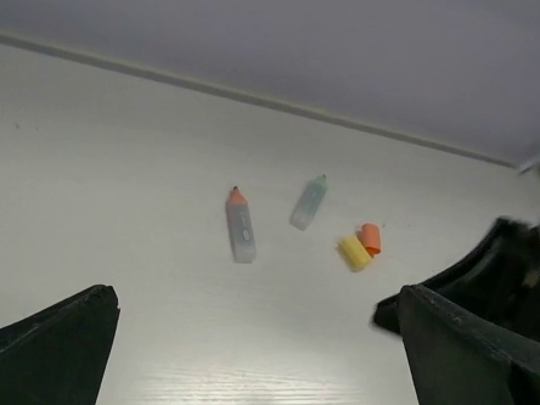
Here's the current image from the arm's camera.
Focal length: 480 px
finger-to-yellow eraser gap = 44.2cm
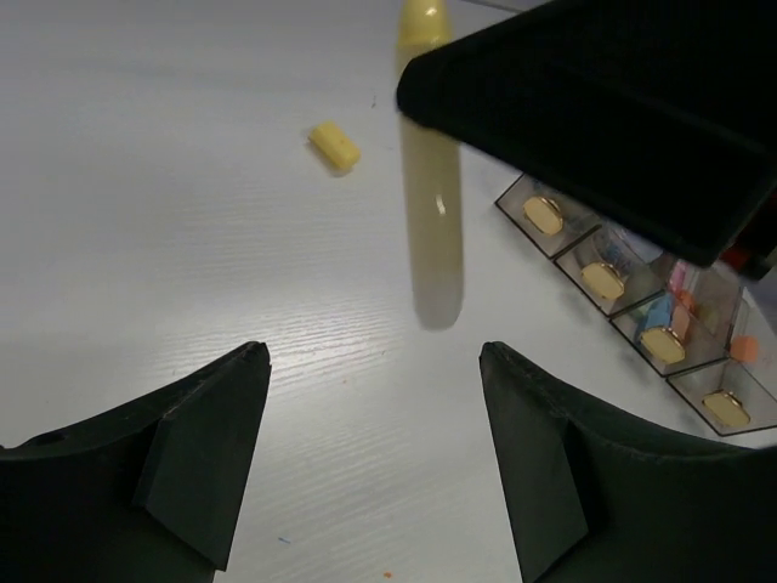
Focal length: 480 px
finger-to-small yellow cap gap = 26.6cm
